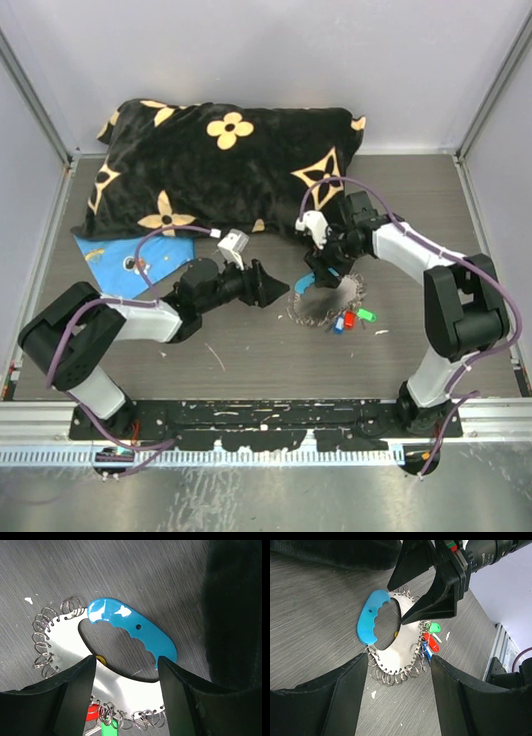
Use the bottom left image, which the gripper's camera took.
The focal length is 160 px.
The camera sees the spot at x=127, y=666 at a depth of 196 mm.
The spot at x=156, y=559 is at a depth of 161 mm.
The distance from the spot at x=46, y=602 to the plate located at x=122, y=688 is 137 mm.
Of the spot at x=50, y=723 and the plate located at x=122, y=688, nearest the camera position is the spot at x=50, y=723.
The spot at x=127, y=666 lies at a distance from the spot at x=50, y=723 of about 133 mm.
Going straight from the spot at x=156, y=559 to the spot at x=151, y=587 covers 28 mm.
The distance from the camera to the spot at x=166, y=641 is 179 mm.
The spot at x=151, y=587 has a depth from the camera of 169 mm.
